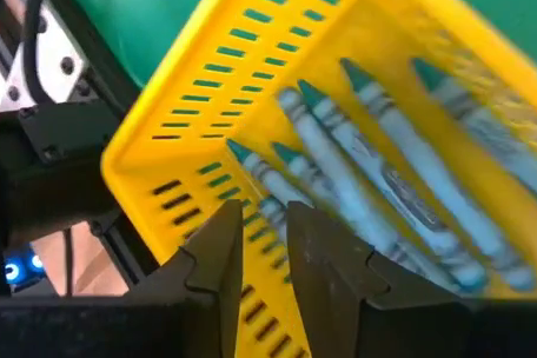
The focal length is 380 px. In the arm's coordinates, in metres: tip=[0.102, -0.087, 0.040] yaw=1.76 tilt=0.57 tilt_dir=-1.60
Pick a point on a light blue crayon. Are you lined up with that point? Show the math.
Light blue crayon: at (514, 269)
Where the gripper would land: (320, 177)
Gap right in the image ≈ 0.064 m
Gap up in the image ≈ -0.020 m
Image right, in the arm's axes = (cos(yaw), sin(yaw)) = (cos(1.76), sin(1.76)) = (-0.188, 0.982)
Image up, in the arm's axes = (-sin(yaw), cos(yaw)) = (-0.982, -0.188)
Move = gap right × image right + gap up × image up = 0.064 × (-0.188, 0.982) + (-0.020) × (-0.982, -0.188) = (0.008, 0.067) m
Target = tip + move = (0.102, -0.087) + (0.008, 0.067) = (0.110, -0.020) m
Length of the move = √(0.008² + 0.067²) = 0.067 m
Lined up (within 0.02 m)? 0.067 ≥ 0.02, so no
